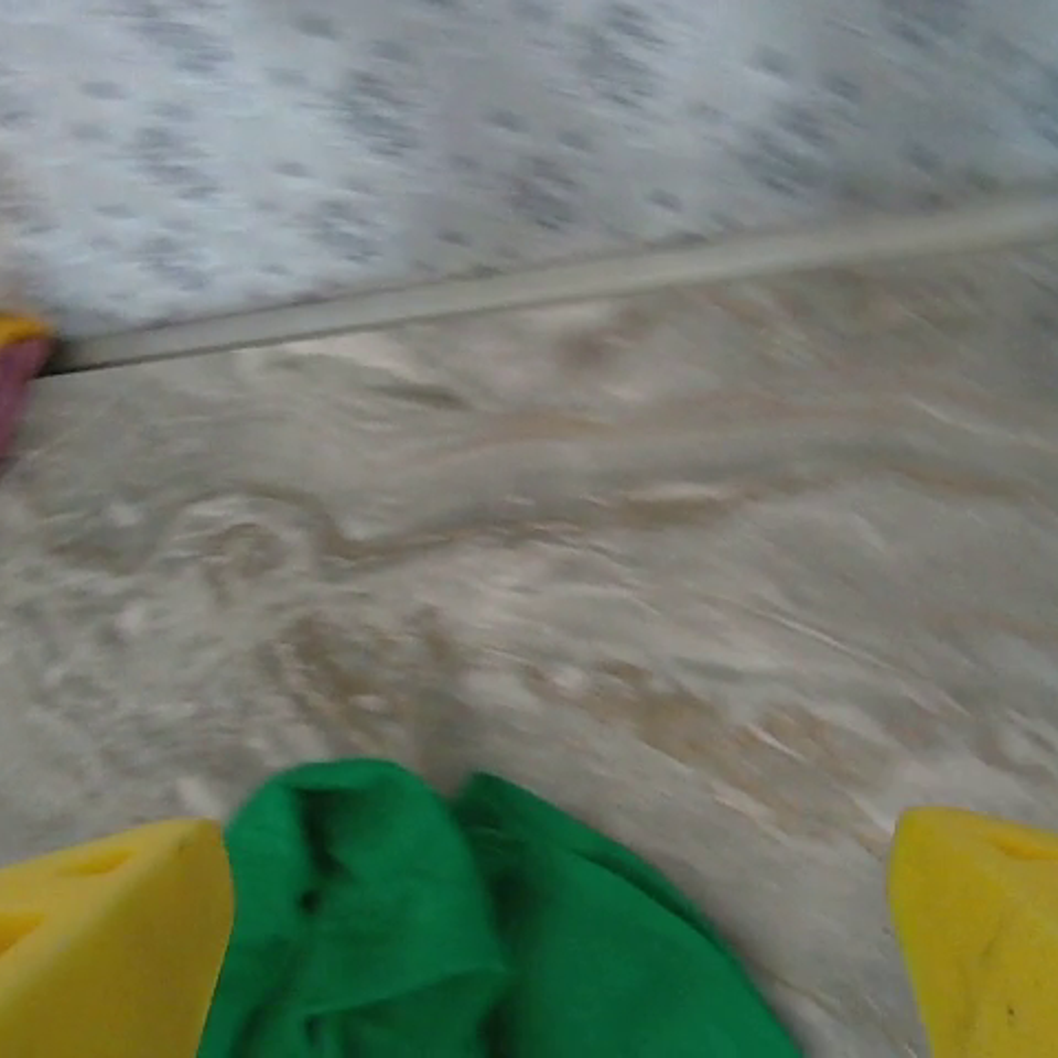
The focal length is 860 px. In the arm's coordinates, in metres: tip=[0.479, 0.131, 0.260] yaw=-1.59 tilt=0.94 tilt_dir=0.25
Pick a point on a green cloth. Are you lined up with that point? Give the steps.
Green cloth: at (417, 924)
Going straight down, the gripper lands at: (800, 916)
Error right in the picture ≈ -0.121 m
Error up in the picture ≈ 0.000 m
Picture right, in the arm's axes = (cos(yaw), sin(yaw)) = (cos(-1.59), sin(-1.59)) = (-0.019, -1.000)
Picture up, in the arm's axes = (-sin(yaw), cos(yaw)) = (1.000, -0.019)
Move = error right × picture right + error up × picture up = -0.121 × (-0.019, -1.000) + 0.000 × (1.000, -0.019) = (0.002, 0.121) m
Goal = tip + move = (0.479, 0.131) + (0.002, 0.121) = (0.481, 0.252) m
Length of the move = √(0.002² + 0.121²) = 0.121 m
Lined up (within 0.02 m)? 0.121 ≥ 0.02, so no
